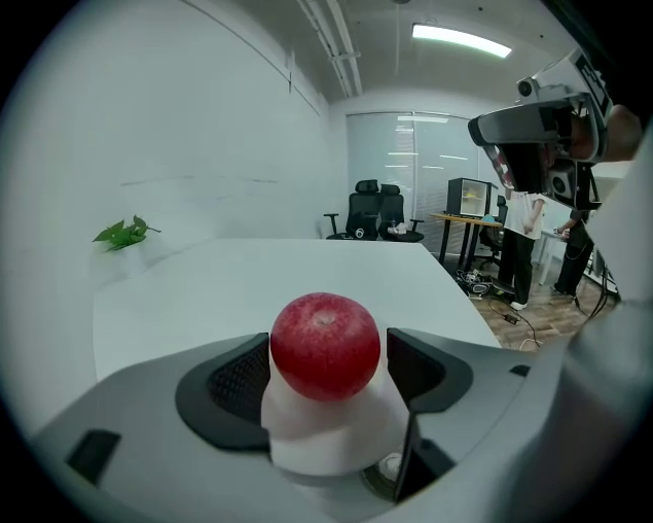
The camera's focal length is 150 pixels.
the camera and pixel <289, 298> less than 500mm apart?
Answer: Yes.
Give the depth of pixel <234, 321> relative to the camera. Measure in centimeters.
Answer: 17.8cm.
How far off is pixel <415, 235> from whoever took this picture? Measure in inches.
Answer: 74.6in.
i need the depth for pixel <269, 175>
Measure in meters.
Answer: 1.008m.
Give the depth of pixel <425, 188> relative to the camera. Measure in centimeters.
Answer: 197.1cm.
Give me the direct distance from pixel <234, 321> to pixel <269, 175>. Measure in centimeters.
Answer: 112.4cm.
